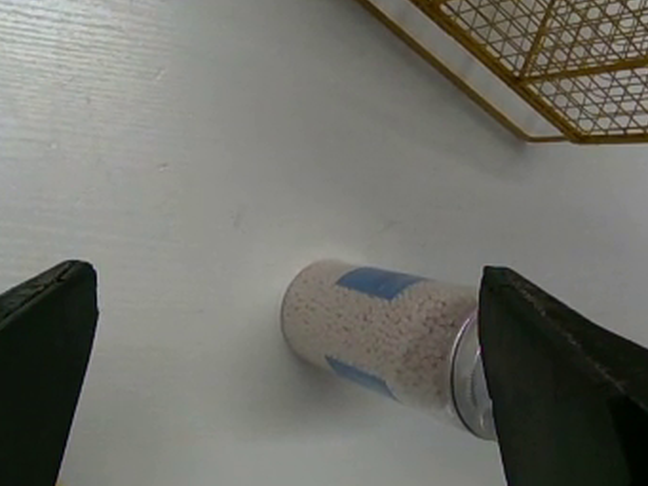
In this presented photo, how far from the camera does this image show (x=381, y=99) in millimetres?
433

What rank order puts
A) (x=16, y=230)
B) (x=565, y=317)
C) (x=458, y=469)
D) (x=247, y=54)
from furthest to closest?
(x=458, y=469), (x=247, y=54), (x=16, y=230), (x=565, y=317)

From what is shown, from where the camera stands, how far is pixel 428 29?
1.452 ft

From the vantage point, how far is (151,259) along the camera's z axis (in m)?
0.369

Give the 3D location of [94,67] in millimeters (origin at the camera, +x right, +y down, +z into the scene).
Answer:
(-108, -83, 344)

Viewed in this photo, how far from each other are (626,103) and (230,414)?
1.204 ft

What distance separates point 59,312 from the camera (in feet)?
0.425

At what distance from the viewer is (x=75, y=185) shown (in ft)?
1.134

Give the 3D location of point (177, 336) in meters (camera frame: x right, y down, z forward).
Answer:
(-0.074, 0.047, 0.380)

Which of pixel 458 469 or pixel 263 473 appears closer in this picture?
pixel 263 473

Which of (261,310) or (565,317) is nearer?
(565,317)

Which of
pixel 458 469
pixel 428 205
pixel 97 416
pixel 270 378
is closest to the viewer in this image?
pixel 97 416

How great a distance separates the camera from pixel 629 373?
3.58 inches

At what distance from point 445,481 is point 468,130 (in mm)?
224

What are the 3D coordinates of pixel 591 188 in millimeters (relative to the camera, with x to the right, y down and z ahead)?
(192, -39, 536)

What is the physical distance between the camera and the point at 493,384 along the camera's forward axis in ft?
0.453

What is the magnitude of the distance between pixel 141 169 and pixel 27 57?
7.3 centimetres

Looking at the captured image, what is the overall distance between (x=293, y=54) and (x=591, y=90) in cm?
24.1

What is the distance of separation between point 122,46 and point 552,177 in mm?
305

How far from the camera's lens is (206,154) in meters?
0.378

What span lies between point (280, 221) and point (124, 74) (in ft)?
0.369

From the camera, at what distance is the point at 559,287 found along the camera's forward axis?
1.729ft

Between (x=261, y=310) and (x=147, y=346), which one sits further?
(x=261, y=310)
